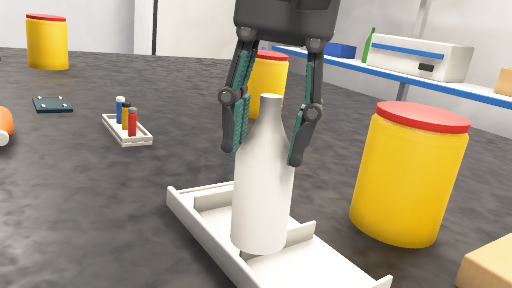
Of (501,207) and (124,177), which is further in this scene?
(501,207)

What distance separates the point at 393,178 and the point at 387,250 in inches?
5.10

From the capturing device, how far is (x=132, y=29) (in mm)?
4024

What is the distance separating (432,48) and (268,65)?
1.354 metres

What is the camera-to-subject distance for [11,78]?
58.78 inches

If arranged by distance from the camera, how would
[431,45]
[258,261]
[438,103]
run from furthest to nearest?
1. [438,103]
2. [431,45]
3. [258,261]

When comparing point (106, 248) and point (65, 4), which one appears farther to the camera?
point (65, 4)

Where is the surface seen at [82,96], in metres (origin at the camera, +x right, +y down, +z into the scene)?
(-0.639, -0.175, 1.375)

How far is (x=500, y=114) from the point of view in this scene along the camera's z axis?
9.908 feet

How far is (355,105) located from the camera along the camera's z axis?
6.167 ft

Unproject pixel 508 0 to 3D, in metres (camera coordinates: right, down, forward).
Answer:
(1.969, -1.119, 2.909)

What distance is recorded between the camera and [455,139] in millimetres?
620

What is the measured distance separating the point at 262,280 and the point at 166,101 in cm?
107.8

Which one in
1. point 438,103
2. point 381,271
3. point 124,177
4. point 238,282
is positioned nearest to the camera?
point 238,282

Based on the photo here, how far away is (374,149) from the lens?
68.0 centimetres

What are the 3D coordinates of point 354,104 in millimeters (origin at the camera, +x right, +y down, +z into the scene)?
(502, -201, 1901)

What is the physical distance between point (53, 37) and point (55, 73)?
0.169m

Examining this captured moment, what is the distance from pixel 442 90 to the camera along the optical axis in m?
2.050

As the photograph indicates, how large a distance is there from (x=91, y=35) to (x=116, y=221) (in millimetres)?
3713

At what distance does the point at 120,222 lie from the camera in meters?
0.639

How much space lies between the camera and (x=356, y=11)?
4129 millimetres

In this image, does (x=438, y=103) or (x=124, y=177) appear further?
(x=438, y=103)

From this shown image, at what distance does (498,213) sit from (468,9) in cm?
290.4
